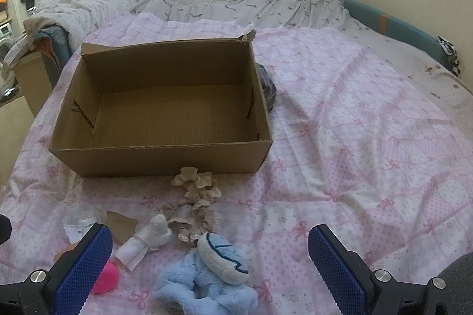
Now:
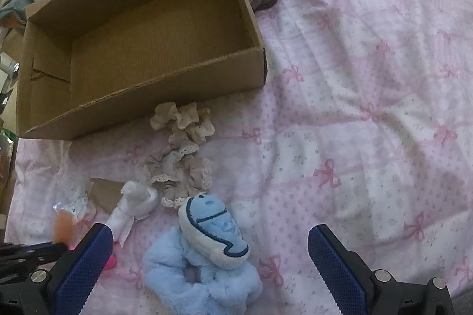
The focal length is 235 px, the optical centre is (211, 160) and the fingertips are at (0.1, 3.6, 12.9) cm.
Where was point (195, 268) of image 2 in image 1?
[200, 289]
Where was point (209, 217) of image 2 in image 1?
[222, 245]
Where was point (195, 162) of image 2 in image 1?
[208, 212]
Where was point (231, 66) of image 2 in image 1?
[245, 150]
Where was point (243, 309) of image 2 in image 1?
out of view
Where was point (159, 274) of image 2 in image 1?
[175, 287]
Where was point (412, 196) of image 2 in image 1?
[362, 242]
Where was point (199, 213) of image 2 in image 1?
[216, 242]
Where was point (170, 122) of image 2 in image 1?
[188, 182]
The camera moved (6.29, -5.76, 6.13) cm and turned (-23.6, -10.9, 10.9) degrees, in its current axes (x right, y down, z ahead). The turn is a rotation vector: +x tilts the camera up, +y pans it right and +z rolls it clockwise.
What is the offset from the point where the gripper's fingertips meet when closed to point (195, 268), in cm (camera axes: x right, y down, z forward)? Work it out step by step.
In image 1: (200, 289)
Lens distortion: too large to triangulate
Depth by eye ≈ 17.9 cm
Right of the camera ≈ -1.3 cm
Down from the camera ≈ 9.0 cm
Offset = (right, down, depth) − fingertips = (-1.3, 9.0, 17.9) − (0.1, 3.6, 12.9) = (-1.4, 5.4, 5.0) cm
Would closing now pinch that exact spot? no
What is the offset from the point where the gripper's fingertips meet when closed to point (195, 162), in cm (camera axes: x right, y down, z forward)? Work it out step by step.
In image 1: (208, 212)
Lens distortion: small
Without the rotation = (208, 212) rotated by (23.6, 10.9, -10.9) degrees = (254, 109)
Shift in x = 254 − 195 = 59 px
Pixels from centre = 254 − 211 = 43 px
Depth = (focal length × move right − pixels from centre × move ahead) / shift = (235 × 6.29 − 43 × 6.13) / 59 = (1478.15 − 263.59) / 59 = 1214.56 / 59 = 20.6 cm
Right of the camera = (x − centre x) × depth / focal length = (195 − 211) × 20.6 / 235 = -1.4 cm
Down from the camera = (y − centre y) × depth / focal length = (162 − 160) × 20.6 / 235 = 0.2 cm
Offset = (right, down, depth) − fingertips = (-1.4, 0.2, 20.6) − (0.1, 3.6, 12.9) = (-1.5, -3.4, 7.7) cm
Would closing now pinch that exact spot? no
